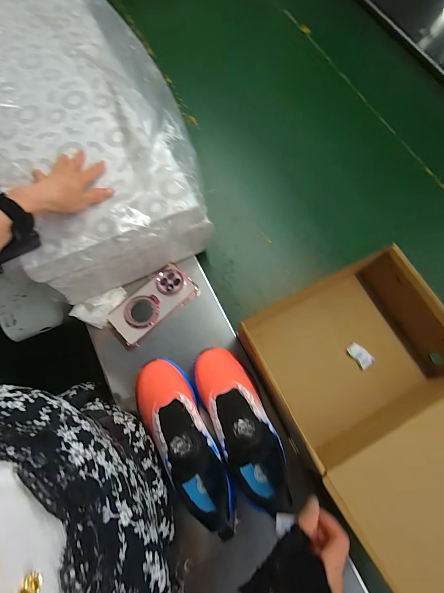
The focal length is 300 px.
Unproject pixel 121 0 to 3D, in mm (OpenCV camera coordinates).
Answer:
(-323, -952, 974)

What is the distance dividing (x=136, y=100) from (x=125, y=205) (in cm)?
18.5

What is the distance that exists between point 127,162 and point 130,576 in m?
0.53

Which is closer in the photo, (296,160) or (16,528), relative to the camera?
(16,528)

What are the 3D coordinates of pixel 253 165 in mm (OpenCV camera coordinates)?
(97, -400, 925)

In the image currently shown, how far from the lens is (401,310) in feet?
1.85

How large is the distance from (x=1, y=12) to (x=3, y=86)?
24.0 centimetres

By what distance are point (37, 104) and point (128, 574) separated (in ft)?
2.29

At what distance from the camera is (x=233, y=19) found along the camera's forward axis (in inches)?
42.64

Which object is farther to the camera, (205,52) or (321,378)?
(205,52)

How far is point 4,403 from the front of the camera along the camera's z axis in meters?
0.23

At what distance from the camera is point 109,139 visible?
53.3 centimetres

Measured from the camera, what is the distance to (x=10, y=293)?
62.7 cm

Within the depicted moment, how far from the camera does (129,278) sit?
559 millimetres

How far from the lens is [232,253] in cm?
64.1

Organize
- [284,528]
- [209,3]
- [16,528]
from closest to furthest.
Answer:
1. [16,528]
2. [284,528]
3. [209,3]

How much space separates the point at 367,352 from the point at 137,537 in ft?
1.58

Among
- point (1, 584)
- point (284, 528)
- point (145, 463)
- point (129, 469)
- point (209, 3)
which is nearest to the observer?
point (1, 584)

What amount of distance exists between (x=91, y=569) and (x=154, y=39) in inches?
59.21

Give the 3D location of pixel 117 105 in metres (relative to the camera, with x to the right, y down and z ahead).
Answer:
(-0.195, -0.355, 0.562)

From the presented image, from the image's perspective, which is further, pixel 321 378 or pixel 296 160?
pixel 296 160

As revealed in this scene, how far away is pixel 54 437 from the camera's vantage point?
23.0 cm

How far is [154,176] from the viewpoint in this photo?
0.51 m
